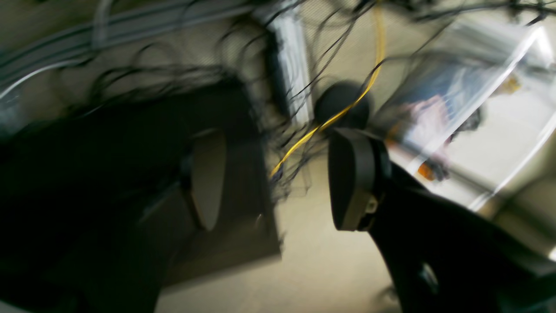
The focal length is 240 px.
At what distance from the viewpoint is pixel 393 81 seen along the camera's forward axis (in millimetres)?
256

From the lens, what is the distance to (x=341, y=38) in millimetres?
226

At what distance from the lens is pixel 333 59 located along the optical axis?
234 mm

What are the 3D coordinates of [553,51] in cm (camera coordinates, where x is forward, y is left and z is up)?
(26.3, -31.1, 12.4)

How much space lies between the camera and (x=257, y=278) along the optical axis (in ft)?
1.196

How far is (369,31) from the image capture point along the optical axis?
0.749 ft

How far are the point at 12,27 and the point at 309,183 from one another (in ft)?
0.990

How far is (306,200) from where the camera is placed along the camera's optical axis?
311mm

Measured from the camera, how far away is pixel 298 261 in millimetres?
365

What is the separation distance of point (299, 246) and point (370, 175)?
0.990ft

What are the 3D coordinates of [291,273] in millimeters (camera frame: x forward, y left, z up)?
(375, -14, -182)

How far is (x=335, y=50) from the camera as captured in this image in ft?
0.758

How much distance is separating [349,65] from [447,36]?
10.8cm

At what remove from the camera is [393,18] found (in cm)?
22.6

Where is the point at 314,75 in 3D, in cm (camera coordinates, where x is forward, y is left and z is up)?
(23.8, -3.2, 8.4)
